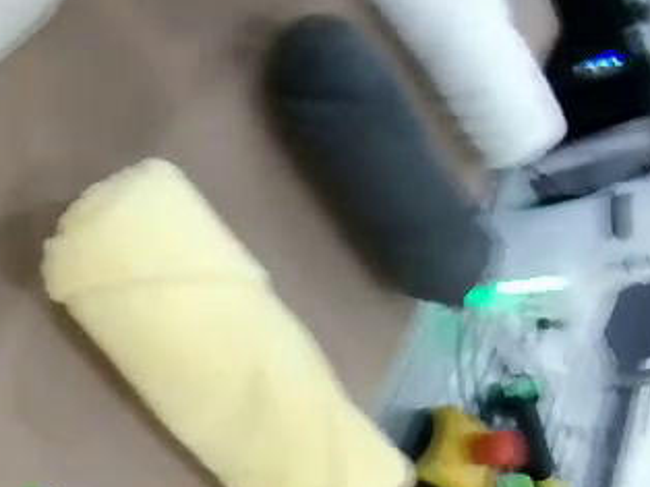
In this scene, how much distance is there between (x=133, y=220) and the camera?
0.30m

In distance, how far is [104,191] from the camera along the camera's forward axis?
0.32 meters

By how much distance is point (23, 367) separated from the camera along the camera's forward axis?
1.055 ft

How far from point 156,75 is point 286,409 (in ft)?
0.67

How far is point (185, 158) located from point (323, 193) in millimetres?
111

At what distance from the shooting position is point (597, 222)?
81.5 centimetres

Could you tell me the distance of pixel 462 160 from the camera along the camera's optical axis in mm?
638

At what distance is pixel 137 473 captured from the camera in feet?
1.15

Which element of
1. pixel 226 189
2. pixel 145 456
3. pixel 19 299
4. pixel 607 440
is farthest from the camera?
pixel 607 440

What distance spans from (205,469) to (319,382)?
0.08 m

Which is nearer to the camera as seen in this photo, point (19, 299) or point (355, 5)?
point (19, 299)

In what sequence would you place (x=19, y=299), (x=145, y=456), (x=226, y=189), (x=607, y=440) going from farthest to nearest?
(x=607, y=440)
(x=226, y=189)
(x=145, y=456)
(x=19, y=299)

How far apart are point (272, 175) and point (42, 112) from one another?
15.5 centimetres

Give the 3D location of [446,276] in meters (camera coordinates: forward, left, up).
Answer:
(0.482, -0.079, -0.021)

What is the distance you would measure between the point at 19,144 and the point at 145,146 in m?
0.08

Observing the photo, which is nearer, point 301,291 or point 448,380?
point 301,291

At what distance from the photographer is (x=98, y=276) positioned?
0.30 meters

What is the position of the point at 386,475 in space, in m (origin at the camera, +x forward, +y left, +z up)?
(0.377, -0.033, -0.120)

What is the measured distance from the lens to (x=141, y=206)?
0.31 m

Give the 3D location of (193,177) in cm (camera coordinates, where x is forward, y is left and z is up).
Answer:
(42.0, 7.4, 3.8)

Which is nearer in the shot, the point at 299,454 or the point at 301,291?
the point at 299,454

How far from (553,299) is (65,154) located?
64.5cm

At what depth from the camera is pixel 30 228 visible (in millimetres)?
340
